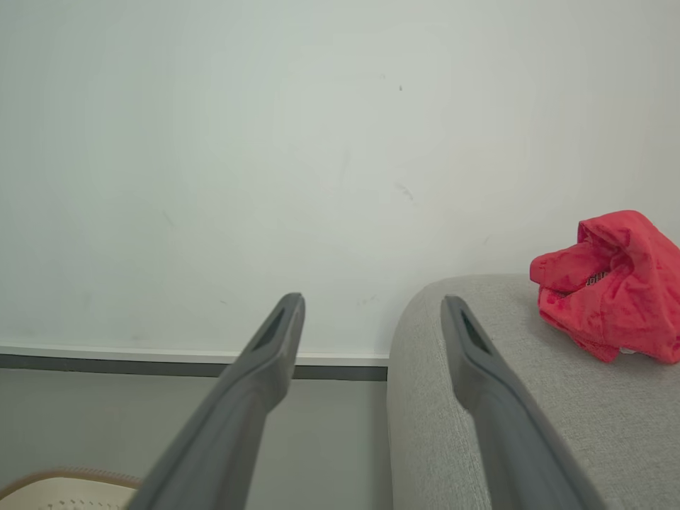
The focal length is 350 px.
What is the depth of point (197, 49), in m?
0.519
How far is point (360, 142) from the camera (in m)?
0.580
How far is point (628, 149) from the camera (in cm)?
58.1
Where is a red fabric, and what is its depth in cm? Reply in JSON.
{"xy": [656, 305], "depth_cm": 27.2}
